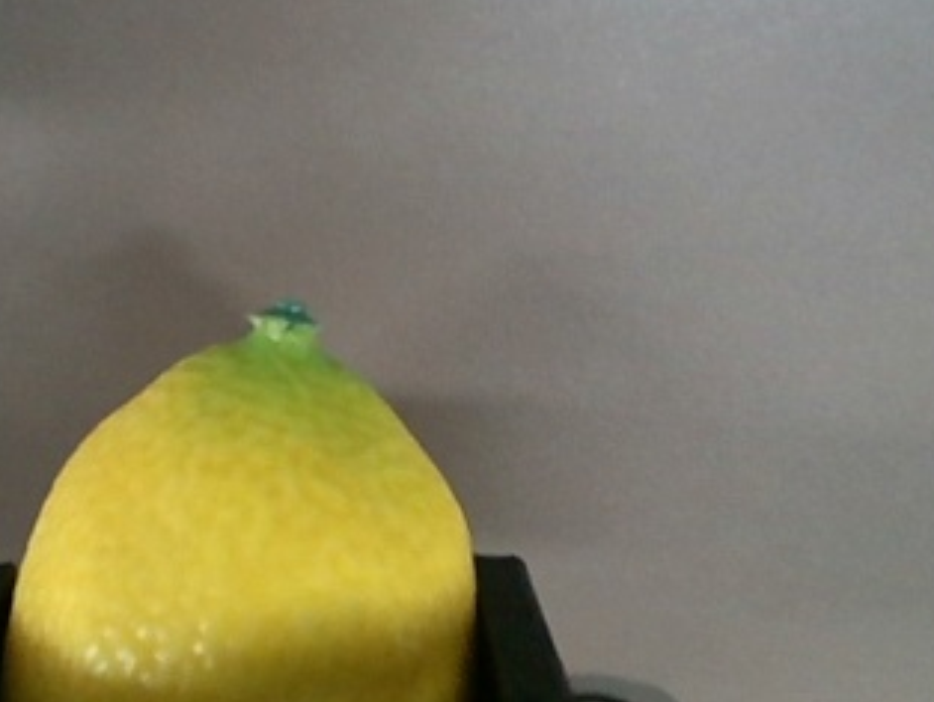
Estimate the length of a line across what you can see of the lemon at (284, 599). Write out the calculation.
Real size ~ 5.7 cm
Edges: (16, 599), (474, 599)
Size in the image = 474 - 16 = 458 px
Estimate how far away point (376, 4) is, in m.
0.185
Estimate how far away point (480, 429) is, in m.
0.202
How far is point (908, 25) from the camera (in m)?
0.182
